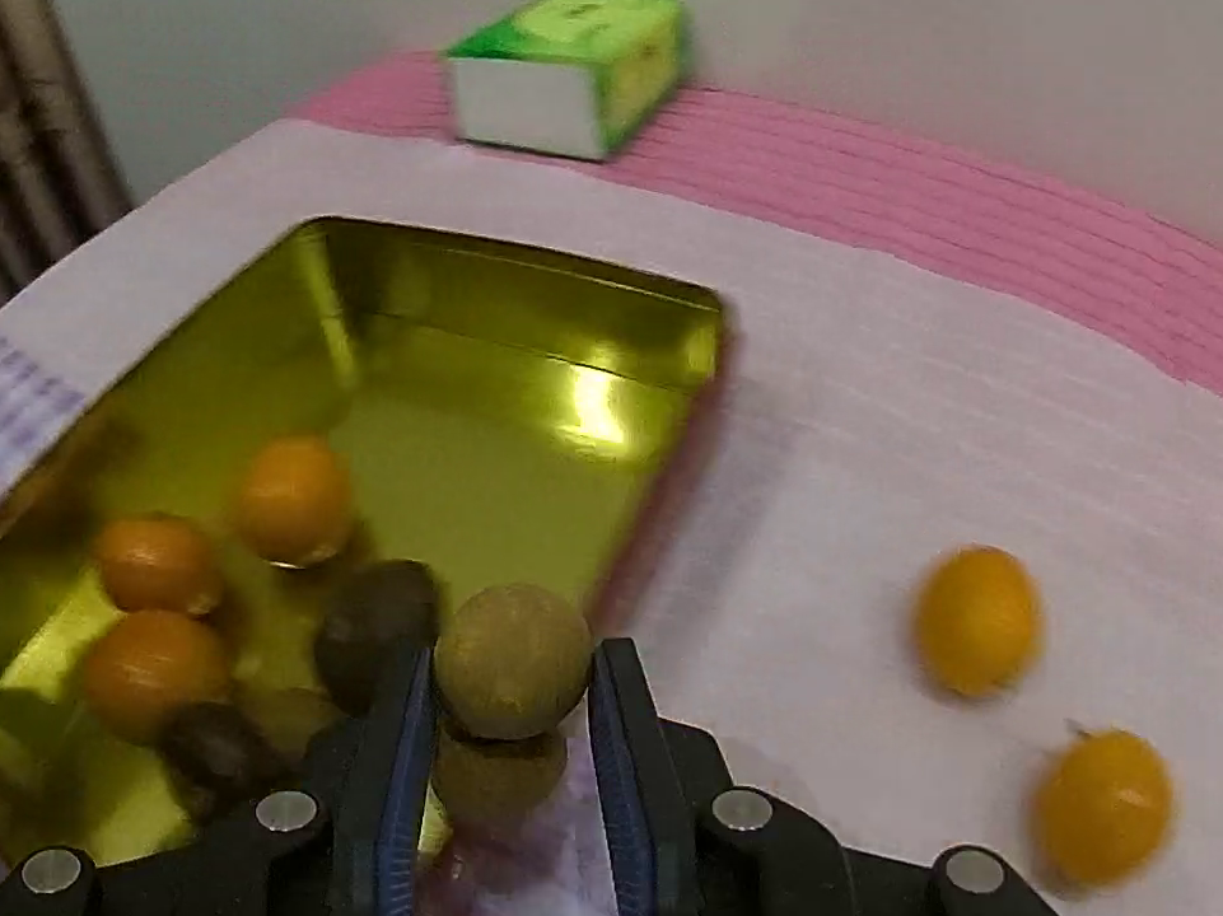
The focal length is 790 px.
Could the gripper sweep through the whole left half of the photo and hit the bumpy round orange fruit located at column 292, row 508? yes
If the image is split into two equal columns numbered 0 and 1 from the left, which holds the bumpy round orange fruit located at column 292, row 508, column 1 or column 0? column 0
